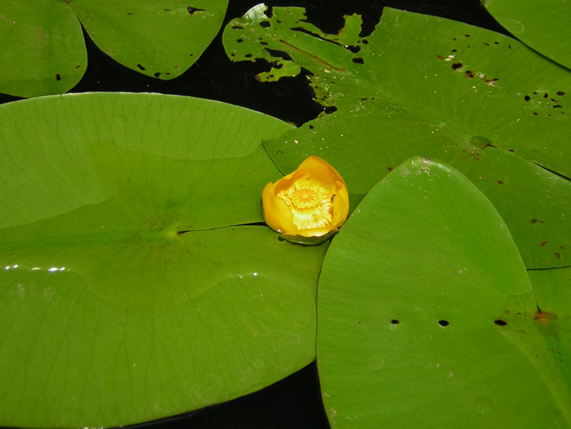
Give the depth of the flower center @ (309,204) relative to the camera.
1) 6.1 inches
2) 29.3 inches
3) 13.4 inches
3)
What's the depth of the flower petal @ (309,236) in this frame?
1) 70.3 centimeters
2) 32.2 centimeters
2)
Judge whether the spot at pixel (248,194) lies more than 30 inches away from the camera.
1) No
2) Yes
1)
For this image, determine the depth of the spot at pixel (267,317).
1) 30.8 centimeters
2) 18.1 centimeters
1)
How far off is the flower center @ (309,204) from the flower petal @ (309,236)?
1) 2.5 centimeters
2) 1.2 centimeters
1)
